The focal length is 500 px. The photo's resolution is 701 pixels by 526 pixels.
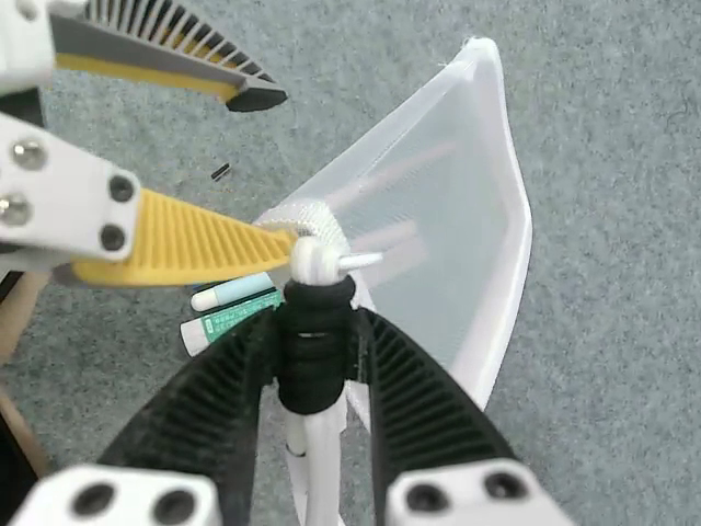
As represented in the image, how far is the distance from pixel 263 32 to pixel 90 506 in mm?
281

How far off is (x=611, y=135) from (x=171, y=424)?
359mm

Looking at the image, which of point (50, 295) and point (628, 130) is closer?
point (50, 295)

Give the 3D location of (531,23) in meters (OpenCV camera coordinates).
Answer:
(0.126, -0.159, 0.338)

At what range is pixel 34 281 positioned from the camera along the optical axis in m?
0.271

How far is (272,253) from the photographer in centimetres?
14.1

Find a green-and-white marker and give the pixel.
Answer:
[223,319]

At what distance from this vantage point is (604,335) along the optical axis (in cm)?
34.4

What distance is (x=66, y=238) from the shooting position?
9.5cm

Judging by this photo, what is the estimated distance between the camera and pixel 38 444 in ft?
0.876

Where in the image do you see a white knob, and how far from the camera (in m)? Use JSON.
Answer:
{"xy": [310, 256], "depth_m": 0.130}

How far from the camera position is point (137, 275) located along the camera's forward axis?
0.110m

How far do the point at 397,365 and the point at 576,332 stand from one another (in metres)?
0.275

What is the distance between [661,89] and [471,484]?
1.269 feet

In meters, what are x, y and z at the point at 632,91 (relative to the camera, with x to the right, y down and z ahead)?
(0.204, -0.119, 0.355)

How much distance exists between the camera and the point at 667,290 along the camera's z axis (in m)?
0.357

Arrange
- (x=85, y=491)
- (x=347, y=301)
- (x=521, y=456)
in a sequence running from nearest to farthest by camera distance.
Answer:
1. (x=85, y=491)
2. (x=347, y=301)
3. (x=521, y=456)

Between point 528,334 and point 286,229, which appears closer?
point 286,229

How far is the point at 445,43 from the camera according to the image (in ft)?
1.060
